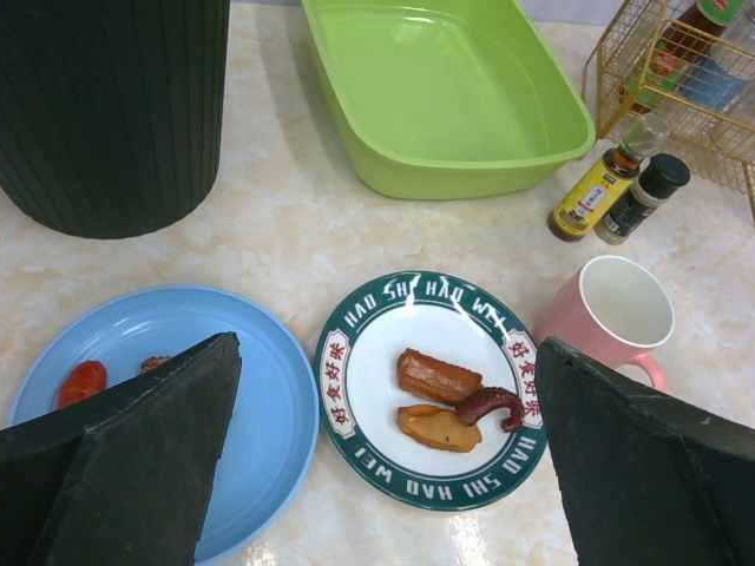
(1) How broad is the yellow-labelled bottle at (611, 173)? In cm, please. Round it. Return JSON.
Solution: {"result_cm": 4}
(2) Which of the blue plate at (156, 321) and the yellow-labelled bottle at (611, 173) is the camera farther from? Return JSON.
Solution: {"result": "yellow-labelled bottle"}
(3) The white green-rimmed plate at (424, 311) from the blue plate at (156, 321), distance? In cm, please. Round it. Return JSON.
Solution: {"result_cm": 22}
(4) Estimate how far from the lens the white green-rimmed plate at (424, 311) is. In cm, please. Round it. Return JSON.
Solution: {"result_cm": 46}
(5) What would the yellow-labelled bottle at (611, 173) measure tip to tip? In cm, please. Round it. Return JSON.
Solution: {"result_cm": 15}
